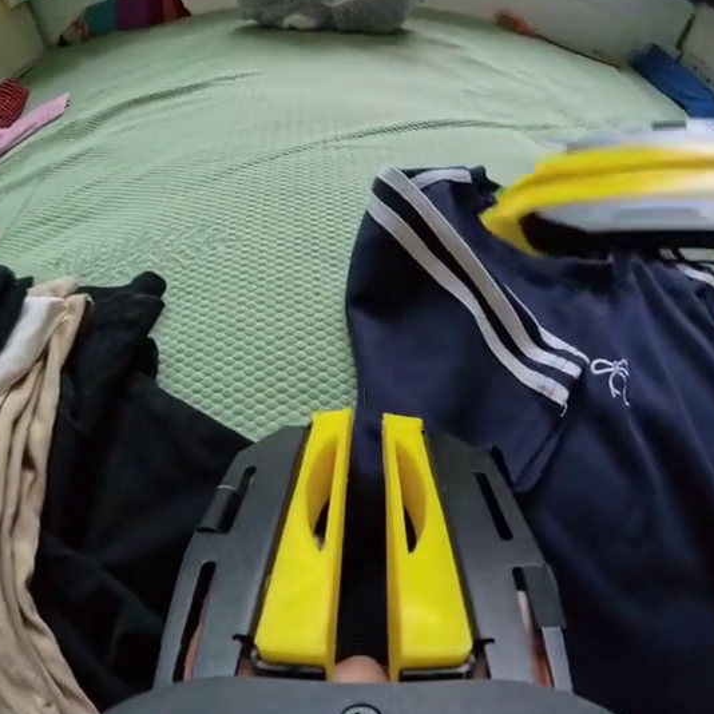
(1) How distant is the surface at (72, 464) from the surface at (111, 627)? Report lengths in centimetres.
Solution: The distance is about 10.5 cm.
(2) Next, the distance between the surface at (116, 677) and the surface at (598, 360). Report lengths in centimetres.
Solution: About 44.6 cm, straight-line.
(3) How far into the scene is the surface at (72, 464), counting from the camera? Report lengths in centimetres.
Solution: Depth: 19.5 cm.
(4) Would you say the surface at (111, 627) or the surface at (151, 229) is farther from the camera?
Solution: It's the surface at (151, 229).
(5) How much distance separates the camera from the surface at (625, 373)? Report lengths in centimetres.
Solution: Its depth is about 30.2 cm.
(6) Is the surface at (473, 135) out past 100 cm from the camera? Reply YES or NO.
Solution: NO.
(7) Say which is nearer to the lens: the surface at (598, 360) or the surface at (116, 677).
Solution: I'd say the surface at (116, 677).
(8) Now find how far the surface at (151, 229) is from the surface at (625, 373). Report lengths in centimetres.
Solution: roughly 50.5 cm
